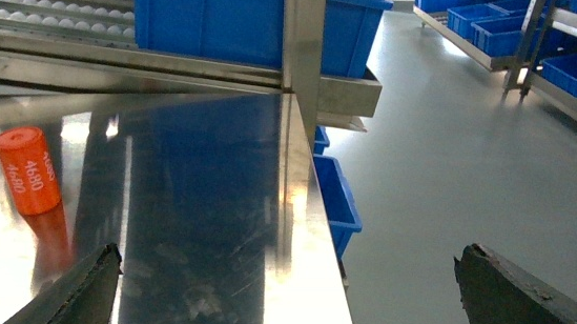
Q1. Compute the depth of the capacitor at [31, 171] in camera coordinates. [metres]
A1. Around 0.424 metres

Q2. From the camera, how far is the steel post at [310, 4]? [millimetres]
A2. Around 678 millimetres

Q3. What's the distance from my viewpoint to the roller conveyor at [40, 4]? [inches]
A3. Around 42.0 inches

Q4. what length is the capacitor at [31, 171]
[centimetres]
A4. Around 9.5 centimetres

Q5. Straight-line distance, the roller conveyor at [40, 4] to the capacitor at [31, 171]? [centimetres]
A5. Around 82.3 centimetres

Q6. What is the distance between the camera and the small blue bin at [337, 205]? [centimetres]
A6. Around 122.1 centimetres

